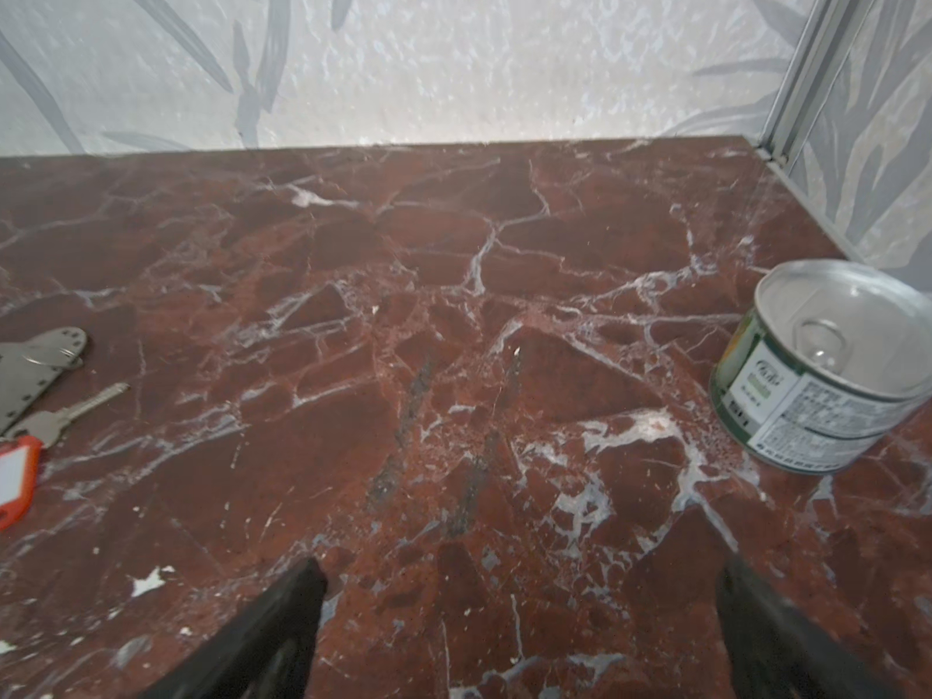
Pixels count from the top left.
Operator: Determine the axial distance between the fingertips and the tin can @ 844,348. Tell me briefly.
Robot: Approx. 81 millimeters.
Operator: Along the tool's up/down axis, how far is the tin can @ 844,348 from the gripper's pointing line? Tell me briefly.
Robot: Just 17 millimeters up.
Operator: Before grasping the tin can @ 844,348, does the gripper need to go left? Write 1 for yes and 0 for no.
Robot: 0
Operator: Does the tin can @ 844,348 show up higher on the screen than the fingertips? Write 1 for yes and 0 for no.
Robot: 1.
